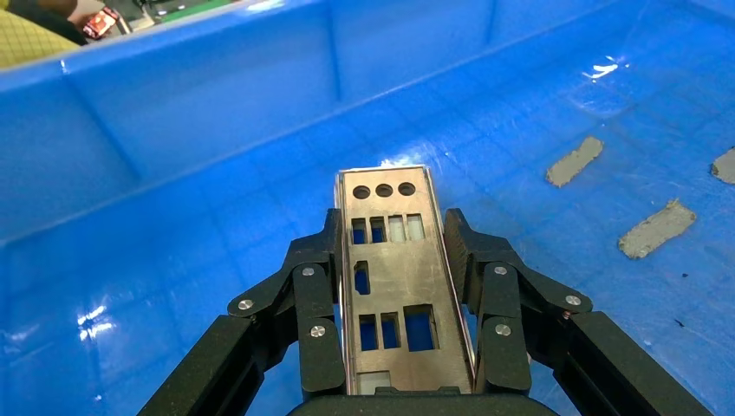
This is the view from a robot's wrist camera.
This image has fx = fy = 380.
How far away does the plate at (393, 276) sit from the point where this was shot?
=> approximately 16.1 cm
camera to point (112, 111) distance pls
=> approximately 17.2 cm
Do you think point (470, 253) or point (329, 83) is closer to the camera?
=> point (470, 253)
